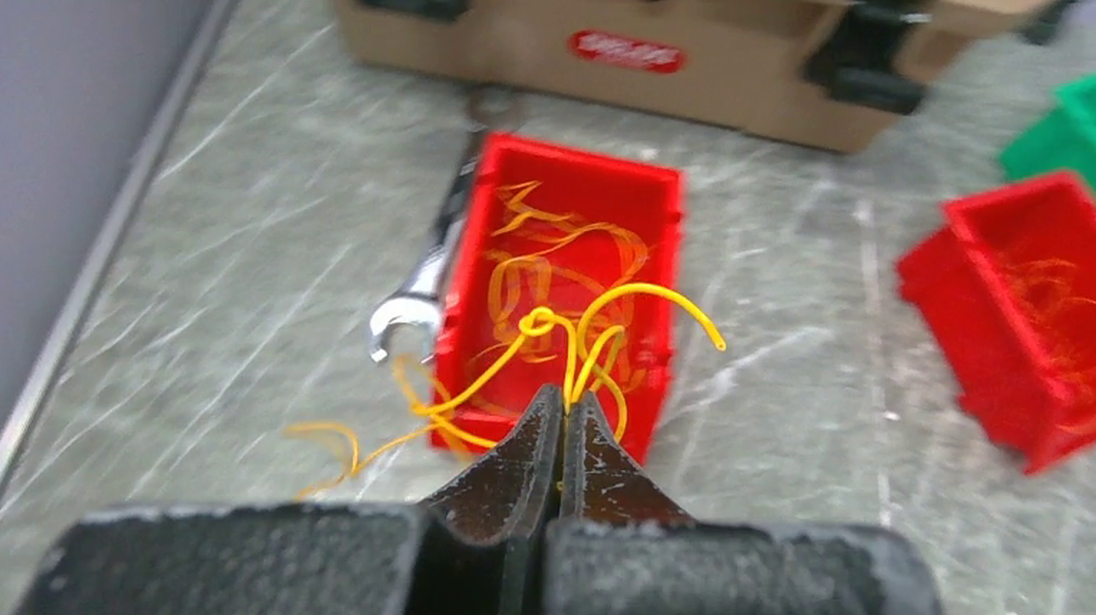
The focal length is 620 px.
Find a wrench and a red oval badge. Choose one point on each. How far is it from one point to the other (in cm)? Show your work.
Wrench: at (411, 308), depth ≈ 39.2 cm
Red oval badge: at (597, 45), depth ≈ 41.4 cm
Gap in the image plane ≈ 21.4 cm
Depth gap = 41.4 - 39.2 = 2.2 cm
Total distance = sqrt(gap in the image plane^2 + depth gap^2) = sqrt(21.4^2 + 2.2^2) = 21.5 cm
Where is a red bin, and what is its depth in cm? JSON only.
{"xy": [1062, 337], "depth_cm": 44.8}
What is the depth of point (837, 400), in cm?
42.3
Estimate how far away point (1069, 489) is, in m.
0.427
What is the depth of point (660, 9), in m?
0.381
